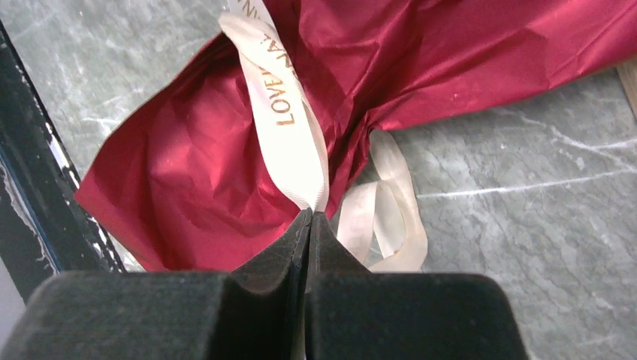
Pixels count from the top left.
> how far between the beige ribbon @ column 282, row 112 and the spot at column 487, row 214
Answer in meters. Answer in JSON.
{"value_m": 0.182}
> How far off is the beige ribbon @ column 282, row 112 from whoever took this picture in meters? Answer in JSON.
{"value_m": 0.161}
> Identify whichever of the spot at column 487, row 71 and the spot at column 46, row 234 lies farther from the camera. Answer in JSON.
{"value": "spot at column 46, row 234"}
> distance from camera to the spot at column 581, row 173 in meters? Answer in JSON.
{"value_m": 0.237}
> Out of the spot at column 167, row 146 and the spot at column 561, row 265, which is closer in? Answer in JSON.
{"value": "spot at column 167, row 146"}
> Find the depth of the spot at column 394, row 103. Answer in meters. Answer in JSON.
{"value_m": 0.205}
